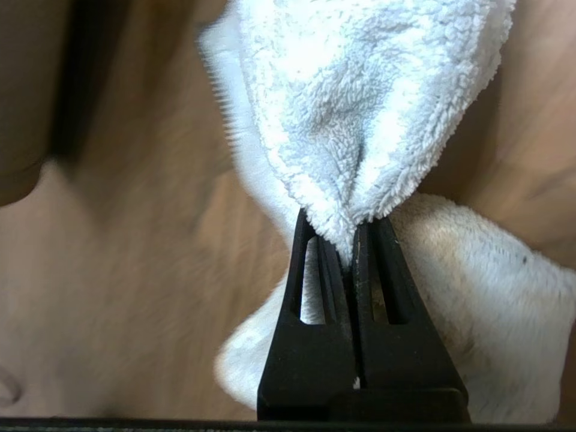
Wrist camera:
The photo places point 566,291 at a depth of 11.6cm.
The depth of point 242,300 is 22.0cm.
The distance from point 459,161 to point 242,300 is 14.0cm.
